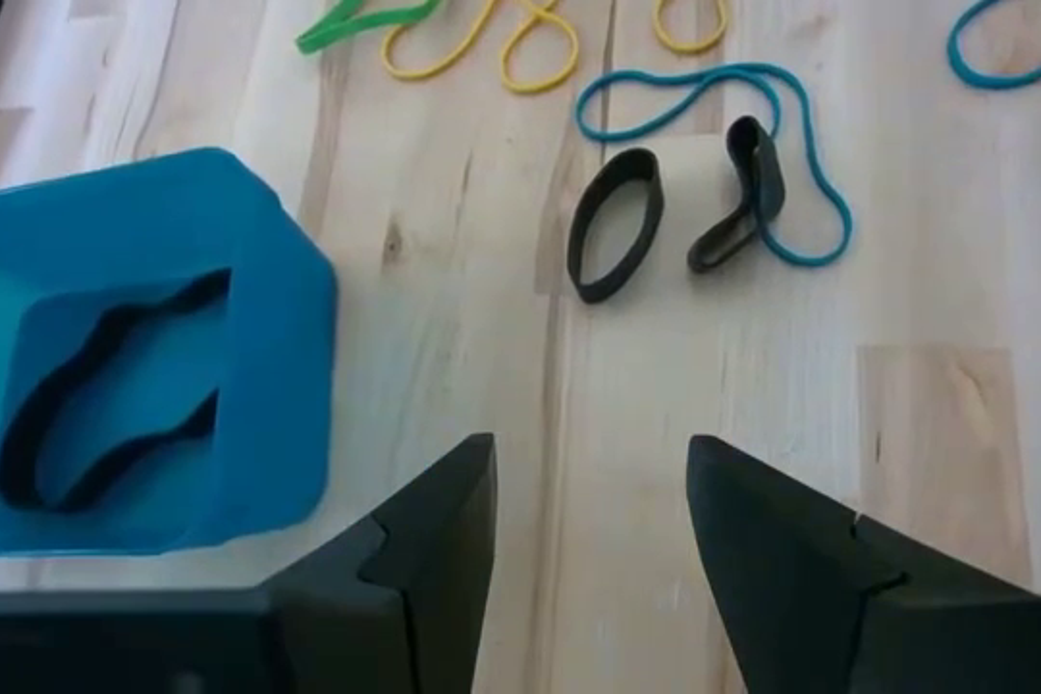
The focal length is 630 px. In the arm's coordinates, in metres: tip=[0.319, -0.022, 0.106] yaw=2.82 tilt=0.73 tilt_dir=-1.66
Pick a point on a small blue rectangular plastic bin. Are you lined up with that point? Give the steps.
Small blue rectangular plastic bin: at (54, 251)
Where the gripper would land if it went straight down: (633, 518)
Error right in the picture ≈ -0.229 m
Error up in the picture ≈ 0.107 m
Picture right, in the arm's axes = (cos(yaw), sin(yaw)) = (cos(2.82), sin(2.82)) = (-0.949, 0.316)
Picture up, in the arm's axes = (-sin(yaw), cos(yaw)) = (-0.316, -0.949)
Move = error right · picture right + error up · picture up = -0.229 · (-0.949, 0.316) + 0.107 · (-0.316, -0.949) = (0.184, -0.174) m
Goal = tip + move = (0.319, -0.022) + (0.184, -0.174) = (0.503, -0.196) m
Length of the move = √(0.184² + (-0.174)²) = 0.253 m
Lined up (within 0.02 m)? 0.253 ≥ 0.02, so no
